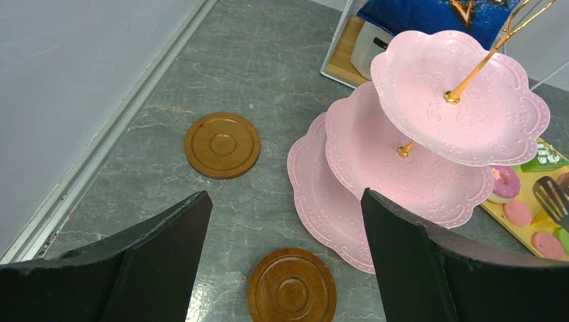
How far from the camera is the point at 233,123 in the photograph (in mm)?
447

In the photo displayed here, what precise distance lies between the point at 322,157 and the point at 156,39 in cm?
36.9

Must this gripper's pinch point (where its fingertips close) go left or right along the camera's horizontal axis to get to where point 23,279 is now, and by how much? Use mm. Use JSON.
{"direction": "left", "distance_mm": 39}

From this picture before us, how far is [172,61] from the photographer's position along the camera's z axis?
49.7cm

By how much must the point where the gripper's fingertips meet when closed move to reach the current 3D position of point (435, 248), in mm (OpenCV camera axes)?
(42, 5, -70)

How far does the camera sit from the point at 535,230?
45.4 centimetres

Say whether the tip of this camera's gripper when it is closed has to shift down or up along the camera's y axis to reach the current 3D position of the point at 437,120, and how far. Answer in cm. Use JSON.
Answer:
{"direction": "up", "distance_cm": 5.4}

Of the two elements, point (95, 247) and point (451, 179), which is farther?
point (451, 179)

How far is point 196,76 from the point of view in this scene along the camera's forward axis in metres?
0.487

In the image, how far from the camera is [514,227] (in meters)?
0.448

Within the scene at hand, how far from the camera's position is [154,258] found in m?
0.084

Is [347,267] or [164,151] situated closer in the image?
[347,267]

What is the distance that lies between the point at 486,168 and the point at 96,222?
47.5 cm

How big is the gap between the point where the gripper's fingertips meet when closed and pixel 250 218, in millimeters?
253

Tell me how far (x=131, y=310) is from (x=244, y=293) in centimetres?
30.0

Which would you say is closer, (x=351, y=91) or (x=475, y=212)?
(x=475, y=212)

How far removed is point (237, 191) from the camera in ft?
1.328

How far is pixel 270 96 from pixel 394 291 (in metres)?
0.422

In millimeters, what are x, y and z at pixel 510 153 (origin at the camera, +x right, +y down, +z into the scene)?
(181, -6, 234)

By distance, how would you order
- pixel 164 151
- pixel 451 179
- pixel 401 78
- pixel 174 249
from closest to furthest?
1. pixel 174 249
2. pixel 401 78
3. pixel 451 179
4. pixel 164 151

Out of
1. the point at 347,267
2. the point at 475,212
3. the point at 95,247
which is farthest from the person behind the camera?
the point at 475,212

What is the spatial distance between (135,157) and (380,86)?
0.335 meters

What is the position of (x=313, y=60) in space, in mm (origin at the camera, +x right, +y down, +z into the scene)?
(47, -192, 551)

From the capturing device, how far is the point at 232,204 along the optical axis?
1.297 feet

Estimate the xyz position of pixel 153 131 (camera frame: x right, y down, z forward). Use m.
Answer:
(-0.200, -0.045, 0.426)

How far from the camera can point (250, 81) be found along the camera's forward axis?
1.645 feet

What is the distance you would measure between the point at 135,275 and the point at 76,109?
42.5cm
